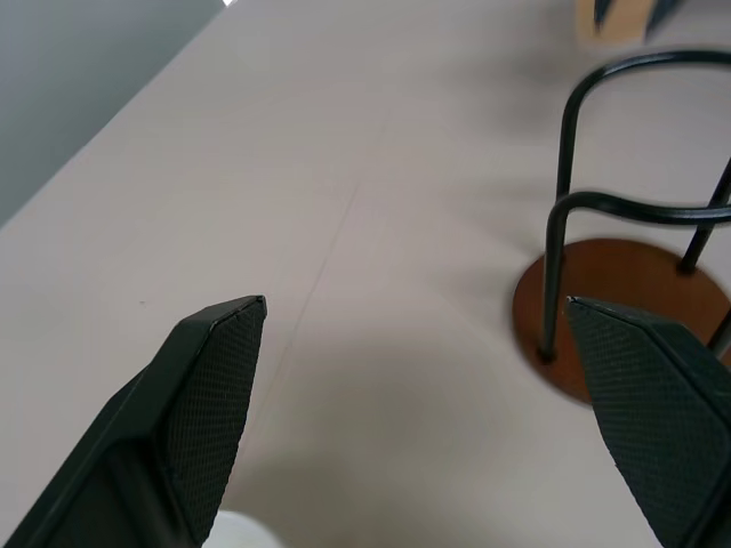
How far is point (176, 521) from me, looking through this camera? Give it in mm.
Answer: 64
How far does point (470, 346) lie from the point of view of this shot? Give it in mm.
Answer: 249
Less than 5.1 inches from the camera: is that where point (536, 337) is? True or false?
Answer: false
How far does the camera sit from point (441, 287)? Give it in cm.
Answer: 27.7
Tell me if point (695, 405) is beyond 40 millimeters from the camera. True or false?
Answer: true
